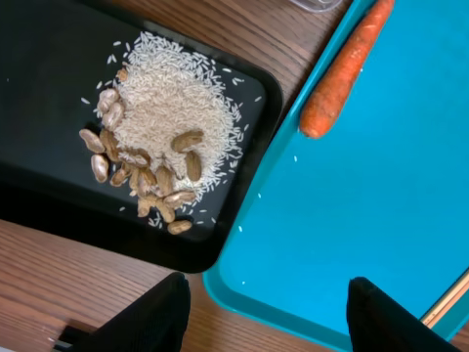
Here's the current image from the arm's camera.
Prompt: From the camera's perspective, if the gripper moves sideways to knock the orange carrot aside, is the gripper side farthest from the orange carrot its left or right?
Response: left

Prompt: Of the two upright gridlines in a rule-of-thirds overlay, which one, right or left, is more distant from the orange carrot?
Response: left

